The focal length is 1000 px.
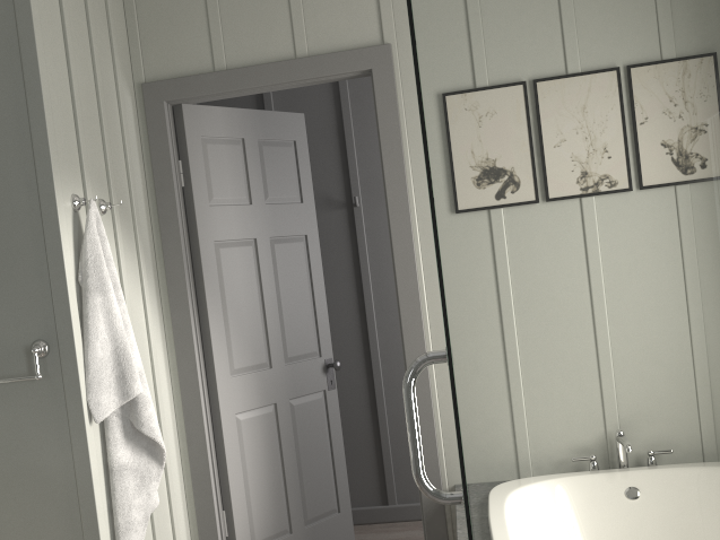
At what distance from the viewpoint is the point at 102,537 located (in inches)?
119

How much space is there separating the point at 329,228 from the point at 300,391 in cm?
111

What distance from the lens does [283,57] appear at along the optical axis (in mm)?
3975

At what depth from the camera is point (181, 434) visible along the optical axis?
402 cm

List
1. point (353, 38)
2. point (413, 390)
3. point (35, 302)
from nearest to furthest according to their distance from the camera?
1. point (413, 390)
2. point (35, 302)
3. point (353, 38)

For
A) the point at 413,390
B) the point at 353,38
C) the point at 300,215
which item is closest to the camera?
the point at 413,390

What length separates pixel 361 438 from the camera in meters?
5.28

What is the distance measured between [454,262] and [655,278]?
0.65ft

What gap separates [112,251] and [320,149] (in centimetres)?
199

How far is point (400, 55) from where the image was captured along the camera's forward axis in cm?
393

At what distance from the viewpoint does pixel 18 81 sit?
9.88 ft

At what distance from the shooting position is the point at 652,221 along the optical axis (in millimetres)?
1043

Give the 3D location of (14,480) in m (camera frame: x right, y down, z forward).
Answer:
(-1.09, 0.66, 3.03)

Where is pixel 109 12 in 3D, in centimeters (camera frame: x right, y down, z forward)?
(-95, -98, 377)

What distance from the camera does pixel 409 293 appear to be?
392 centimetres

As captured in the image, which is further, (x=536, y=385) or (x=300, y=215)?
(x=300, y=215)

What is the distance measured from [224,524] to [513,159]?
331cm

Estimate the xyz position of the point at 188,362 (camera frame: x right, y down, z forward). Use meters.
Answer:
(-0.70, 0.37, 4.00)

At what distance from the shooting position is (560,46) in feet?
3.44

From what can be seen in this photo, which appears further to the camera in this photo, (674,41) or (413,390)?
(413,390)

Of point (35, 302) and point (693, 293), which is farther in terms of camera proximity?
point (35, 302)

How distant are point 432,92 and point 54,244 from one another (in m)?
2.19

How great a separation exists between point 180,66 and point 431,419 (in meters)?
1.73
